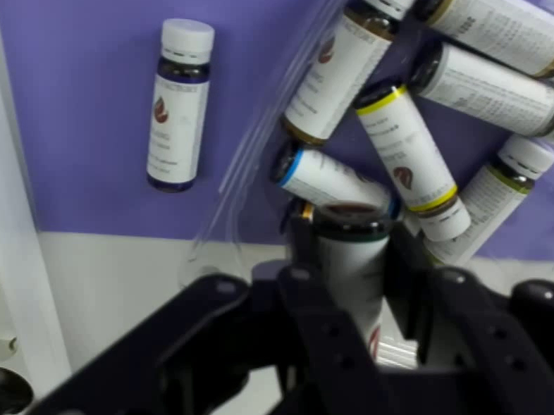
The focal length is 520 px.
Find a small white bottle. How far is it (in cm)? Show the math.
Position in the image: (498, 188)
Opposite edges: (469, 183), (507, 217)
Apparent size = √((507 - 469)² + (217 - 183)²) = 51 px
Actual size ≈ 2.4 cm
Depth = focal length × actual size / apparent size = 520 × 2.4 / 51 = 24.5 cm
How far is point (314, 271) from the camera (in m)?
0.128
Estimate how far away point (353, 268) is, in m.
0.155
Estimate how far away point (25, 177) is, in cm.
27.7
